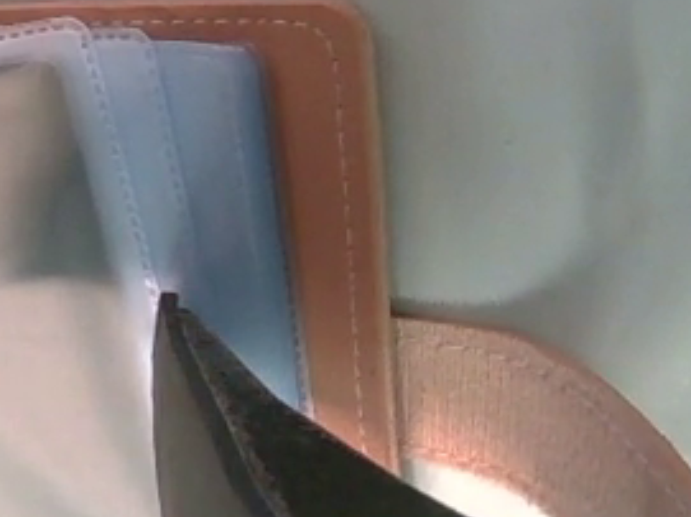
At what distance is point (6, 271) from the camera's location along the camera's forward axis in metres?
0.16

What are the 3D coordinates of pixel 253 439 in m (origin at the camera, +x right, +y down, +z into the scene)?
(-0.008, 0.016, 0.098)

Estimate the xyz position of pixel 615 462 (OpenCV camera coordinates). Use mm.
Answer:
(29, 23, 137)

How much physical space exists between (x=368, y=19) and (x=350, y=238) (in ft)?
0.09

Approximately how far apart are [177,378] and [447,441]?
44 mm

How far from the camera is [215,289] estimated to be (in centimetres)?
14.7

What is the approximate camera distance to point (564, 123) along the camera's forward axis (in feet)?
0.41

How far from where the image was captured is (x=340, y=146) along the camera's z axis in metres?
0.13

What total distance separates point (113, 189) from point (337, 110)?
3.5 centimetres

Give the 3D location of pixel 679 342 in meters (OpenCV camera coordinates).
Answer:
(0.035, 0.009, 0.133)

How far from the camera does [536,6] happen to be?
12.0 cm

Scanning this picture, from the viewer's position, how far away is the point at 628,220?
128 millimetres

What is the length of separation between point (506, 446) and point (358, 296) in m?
0.03

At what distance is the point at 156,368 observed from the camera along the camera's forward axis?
0.485 feet

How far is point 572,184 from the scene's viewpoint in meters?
0.13

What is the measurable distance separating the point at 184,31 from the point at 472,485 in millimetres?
69

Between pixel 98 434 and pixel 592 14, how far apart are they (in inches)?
3.70

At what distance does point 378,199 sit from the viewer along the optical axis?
134 millimetres
